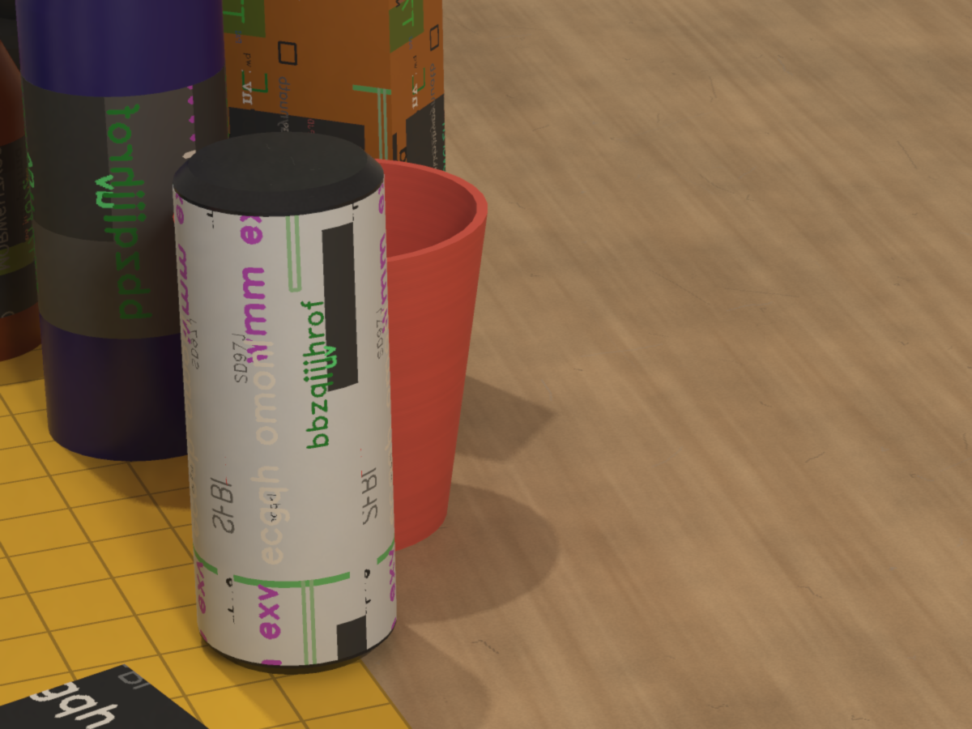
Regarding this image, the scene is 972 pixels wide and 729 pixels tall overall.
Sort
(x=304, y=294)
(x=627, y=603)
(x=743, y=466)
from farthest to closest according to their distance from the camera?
(x=743, y=466), (x=627, y=603), (x=304, y=294)

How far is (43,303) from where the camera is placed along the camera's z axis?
92.8cm

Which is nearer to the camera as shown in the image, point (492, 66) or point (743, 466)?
point (743, 466)

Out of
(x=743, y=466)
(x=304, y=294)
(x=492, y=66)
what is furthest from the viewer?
(x=492, y=66)

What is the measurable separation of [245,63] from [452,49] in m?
0.373

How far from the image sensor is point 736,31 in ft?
4.338

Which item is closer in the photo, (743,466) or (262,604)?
(262,604)

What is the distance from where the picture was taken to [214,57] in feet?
2.955

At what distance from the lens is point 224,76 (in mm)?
912

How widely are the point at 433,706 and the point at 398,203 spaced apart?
0.559 feet

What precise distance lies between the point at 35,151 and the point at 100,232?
0.103 feet

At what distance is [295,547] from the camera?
789 mm

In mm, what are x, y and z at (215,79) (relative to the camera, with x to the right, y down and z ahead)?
(-79, -83, 903)

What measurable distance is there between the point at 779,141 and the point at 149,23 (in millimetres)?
376

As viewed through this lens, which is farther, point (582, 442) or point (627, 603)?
point (582, 442)

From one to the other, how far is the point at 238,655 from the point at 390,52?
8.07 inches

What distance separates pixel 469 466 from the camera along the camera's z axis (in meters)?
0.925

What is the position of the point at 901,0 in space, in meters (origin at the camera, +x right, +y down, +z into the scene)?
(0.183, -0.160, 1.362)

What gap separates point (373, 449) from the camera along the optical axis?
0.792m

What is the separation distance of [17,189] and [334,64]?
126 millimetres

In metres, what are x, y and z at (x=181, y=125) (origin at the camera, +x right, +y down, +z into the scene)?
(-0.088, -0.069, 0.895)

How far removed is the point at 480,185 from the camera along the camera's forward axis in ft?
3.773

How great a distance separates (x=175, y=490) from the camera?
35.89 inches
